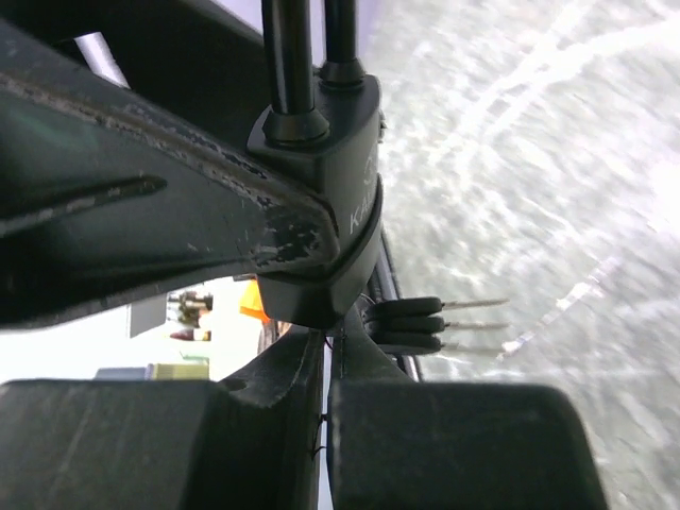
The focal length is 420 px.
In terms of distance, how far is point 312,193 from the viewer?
3.19 inches

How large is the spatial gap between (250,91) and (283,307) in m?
0.069

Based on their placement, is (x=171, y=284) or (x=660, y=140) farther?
(x=660, y=140)

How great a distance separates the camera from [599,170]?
0.725ft

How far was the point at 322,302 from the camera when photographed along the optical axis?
0.100 metres

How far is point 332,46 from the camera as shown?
103 millimetres

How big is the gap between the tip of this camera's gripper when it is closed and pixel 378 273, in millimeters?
353

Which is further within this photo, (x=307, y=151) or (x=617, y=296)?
(x=617, y=296)

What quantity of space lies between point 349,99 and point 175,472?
0.092m

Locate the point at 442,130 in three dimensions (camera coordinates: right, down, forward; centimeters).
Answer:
(8.7, -11.2, 38.2)

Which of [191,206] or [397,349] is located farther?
[397,349]

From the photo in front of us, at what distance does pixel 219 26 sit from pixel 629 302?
21.1 cm

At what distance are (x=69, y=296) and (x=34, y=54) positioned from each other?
51 mm

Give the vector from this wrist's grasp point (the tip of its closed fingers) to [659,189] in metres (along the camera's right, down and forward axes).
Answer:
(0.149, -0.048, 0.041)

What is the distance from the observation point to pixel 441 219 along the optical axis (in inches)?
14.64

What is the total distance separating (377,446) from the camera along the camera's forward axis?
0.031 meters

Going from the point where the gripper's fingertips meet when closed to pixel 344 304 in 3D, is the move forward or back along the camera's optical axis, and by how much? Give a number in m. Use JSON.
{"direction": "back", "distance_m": 0.040}

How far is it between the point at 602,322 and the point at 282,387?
0.201 meters

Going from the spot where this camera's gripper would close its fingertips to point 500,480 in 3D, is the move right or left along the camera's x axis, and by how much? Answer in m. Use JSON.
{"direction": "right", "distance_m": 0.016}

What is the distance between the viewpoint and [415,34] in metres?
0.453

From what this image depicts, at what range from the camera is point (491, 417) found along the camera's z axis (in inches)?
1.26

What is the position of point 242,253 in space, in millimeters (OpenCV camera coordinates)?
(-22, 0, 88)

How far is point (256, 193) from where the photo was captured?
0.078m

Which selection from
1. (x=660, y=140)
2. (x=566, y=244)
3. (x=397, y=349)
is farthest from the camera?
(x=566, y=244)

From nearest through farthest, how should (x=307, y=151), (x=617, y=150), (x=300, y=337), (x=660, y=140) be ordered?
1. (x=307, y=151)
2. (x=300, y=337)
3. (x=660, y=140)
4. (x=617, y=150)

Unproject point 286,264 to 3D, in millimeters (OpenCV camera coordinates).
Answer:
(-13, 2, 88)

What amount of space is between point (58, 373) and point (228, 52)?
2.644 meters
